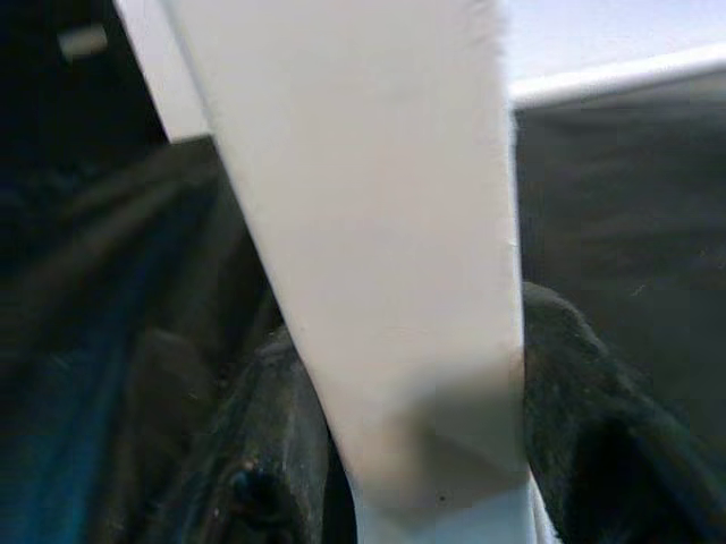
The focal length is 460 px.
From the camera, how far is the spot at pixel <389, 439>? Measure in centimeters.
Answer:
Estimated at 7.7 cm.
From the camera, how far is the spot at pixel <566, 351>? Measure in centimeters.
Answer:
Estimated at 6.5 cm.
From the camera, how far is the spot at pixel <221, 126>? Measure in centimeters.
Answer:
Estimated at 6.0 cm.
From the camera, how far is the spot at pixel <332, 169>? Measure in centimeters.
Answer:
Estimated at 6.1 cm.
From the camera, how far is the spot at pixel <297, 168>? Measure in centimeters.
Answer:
Estimated at 6.1 cm.
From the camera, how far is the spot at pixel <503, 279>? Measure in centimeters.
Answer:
Estimated at 6.5 cm.
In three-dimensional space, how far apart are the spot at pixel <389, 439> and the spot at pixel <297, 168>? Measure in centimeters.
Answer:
About 4.7 cm, straight-line.
